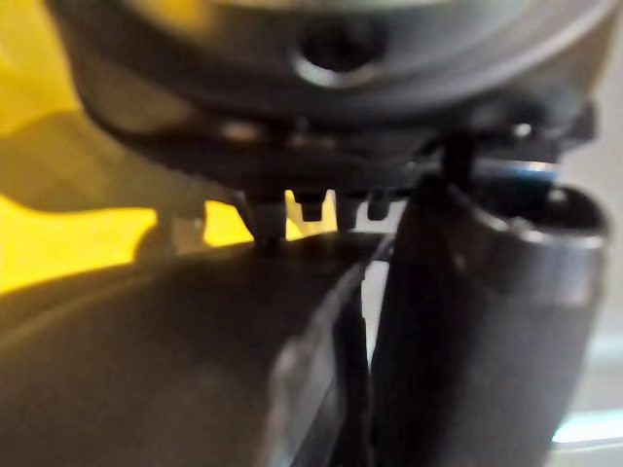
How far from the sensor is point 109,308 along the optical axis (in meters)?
0.061

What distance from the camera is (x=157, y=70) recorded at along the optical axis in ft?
0.145

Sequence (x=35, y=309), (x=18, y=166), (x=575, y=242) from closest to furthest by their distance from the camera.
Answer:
(x=575, y=242) → (x=35, y=309) → (x=18, y=166)

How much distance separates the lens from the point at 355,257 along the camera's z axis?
7.9 centimetres

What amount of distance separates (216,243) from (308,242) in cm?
3.5

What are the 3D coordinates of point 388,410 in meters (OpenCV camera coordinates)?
(0.015, 0.036, 0.066)

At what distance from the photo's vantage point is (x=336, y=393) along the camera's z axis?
0.065 m

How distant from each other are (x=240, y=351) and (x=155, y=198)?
0.047 m

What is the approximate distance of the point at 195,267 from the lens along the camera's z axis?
2.89 inches

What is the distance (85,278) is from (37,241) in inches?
1.73

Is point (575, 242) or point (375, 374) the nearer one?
point (575, 242)

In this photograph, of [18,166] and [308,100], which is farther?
[18,166]

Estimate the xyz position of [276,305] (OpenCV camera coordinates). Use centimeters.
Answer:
(-1.0, 1.2, 6.2)

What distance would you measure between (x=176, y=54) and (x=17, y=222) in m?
0.086

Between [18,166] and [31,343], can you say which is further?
[18,166]

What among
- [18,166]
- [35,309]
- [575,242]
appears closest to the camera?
[575,242]

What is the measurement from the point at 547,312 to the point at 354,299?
3.9 cm

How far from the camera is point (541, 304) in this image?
4.2 cm

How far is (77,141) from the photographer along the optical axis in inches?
2.60

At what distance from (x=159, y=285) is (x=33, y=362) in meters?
0.024

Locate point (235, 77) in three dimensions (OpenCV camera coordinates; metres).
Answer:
(-0.014, -0.027, 0.045)

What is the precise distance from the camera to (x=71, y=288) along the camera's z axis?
0.065m

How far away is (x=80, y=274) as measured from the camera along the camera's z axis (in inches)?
2.52
